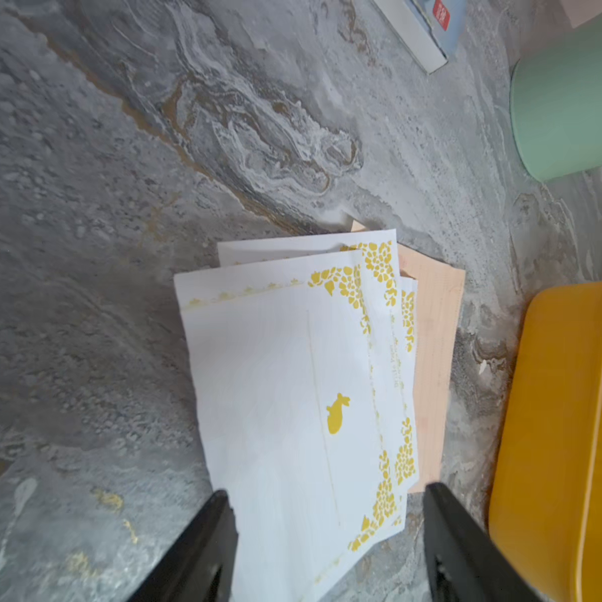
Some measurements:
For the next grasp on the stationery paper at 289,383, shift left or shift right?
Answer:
left
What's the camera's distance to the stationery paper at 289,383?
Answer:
roughly 14.9 centimetres
